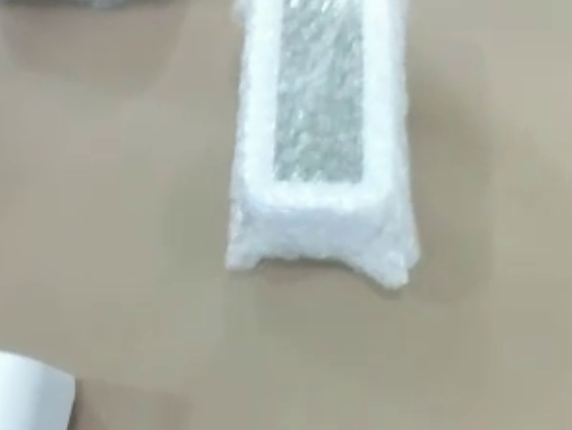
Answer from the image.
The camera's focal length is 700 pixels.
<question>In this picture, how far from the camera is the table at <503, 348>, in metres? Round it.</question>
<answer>Roughly 0.33 metres from the viewpoint.</answer>
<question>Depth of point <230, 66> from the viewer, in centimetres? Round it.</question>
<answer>Its depth is about 41 centimetres.</answer>
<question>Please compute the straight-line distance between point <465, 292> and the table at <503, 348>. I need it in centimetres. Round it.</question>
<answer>Close to 3 centimetres.</answer>
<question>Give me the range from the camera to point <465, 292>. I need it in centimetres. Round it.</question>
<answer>Looks like 35 centimetres.</answer>
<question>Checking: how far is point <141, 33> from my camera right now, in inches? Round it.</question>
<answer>I'd estimate 17 inches.</answer>
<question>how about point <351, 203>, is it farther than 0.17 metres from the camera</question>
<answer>yes</answer>
